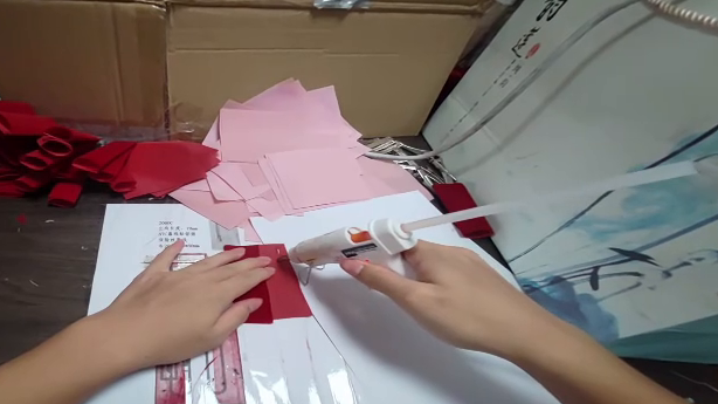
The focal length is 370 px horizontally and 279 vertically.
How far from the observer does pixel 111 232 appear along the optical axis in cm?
29.7

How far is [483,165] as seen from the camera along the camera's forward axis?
0.504 metres

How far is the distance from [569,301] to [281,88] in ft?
1.260

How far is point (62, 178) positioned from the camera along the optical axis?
302 millimetres

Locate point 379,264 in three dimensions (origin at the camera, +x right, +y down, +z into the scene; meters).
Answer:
(0.014, 0.057, 0.276)

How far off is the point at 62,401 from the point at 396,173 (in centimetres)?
43.7

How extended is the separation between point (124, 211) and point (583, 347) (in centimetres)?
35.6

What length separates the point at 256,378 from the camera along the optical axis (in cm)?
23.7

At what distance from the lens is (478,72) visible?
55.4cm

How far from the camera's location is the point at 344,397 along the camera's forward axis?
251 millimetres

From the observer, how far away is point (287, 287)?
31.3cm

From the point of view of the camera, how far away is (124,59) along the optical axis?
0.341 m

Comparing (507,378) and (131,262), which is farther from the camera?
(507,378)

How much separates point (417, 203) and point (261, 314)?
0.839 feet

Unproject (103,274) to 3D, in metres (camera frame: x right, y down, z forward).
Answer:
(-0.203, 0.076, 0.257)

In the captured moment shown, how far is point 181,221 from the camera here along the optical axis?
0.339 m

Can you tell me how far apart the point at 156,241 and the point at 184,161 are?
0.124 meters

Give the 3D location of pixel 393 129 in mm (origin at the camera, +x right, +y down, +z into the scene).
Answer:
(38, -127, 591)

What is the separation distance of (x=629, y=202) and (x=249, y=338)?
0.299m
